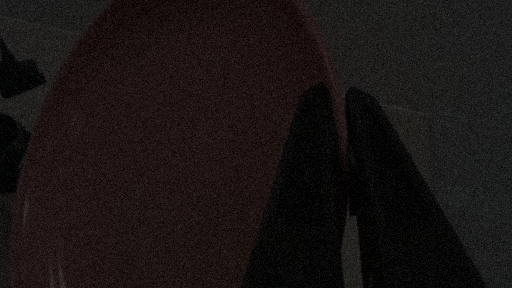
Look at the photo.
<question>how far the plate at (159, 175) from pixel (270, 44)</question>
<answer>Looks like 3.0 inches.</answer>
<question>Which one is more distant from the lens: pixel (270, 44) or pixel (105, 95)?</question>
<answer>Pixel (105, 95) is deeper.</answer>
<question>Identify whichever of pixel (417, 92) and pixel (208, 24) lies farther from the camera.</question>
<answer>It would be pixel (417, 92).</answer>
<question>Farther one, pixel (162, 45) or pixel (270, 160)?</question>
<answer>It would be pixel (162, 45).</answer>
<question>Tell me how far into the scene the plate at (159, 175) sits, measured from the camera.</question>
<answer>Depth: 7.3 inches.</answer>
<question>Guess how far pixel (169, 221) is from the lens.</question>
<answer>It's 7.0 inches away.</answer>
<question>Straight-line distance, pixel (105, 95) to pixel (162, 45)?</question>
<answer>Approximately 1.5 inches.</answer>
